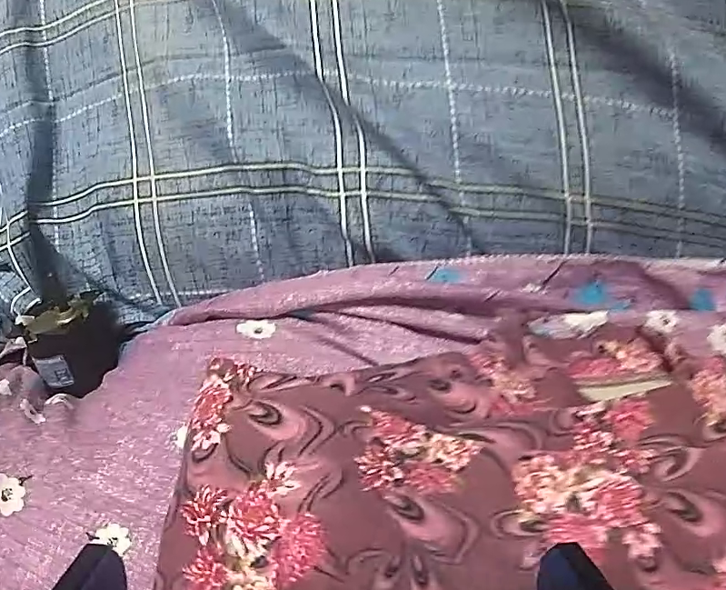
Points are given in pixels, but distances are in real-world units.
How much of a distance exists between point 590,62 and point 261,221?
0.24 metres

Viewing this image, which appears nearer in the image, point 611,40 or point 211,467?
point 211,467

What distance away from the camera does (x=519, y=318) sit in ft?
1.02

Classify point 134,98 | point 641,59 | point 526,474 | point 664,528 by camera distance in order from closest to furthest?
point 664,528
point 526,474
point 641,59
point 134,98

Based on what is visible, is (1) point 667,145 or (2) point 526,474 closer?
(2) point 526,474

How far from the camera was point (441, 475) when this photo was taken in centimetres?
20.7

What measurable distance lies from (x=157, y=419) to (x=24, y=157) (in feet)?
0.77

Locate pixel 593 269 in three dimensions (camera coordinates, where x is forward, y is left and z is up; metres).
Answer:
(0.331, -0.144, 0.020)

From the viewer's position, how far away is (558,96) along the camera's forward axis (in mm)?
337

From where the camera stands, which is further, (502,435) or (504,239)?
(504,239)

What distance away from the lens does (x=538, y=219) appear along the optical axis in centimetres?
34.6

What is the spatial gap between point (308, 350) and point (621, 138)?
0.803ft

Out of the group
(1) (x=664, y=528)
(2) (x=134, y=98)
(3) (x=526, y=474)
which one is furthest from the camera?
(2) (x=134, y=98)

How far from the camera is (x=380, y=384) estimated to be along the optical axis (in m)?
0.26

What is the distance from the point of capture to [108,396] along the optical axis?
294 mm

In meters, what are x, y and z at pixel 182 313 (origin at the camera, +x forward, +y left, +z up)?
(0.375, 0.125, -0.010)

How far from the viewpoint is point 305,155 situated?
1.164 ft

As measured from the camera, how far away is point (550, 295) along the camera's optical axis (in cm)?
32.6

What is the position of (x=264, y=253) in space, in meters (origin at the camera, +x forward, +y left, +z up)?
(0.368, 0.065, 0.029)

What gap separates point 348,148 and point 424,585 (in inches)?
10.55

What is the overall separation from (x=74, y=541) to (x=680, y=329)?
0.34 m

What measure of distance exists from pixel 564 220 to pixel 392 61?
14.9cm

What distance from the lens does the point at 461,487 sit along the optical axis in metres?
0.20
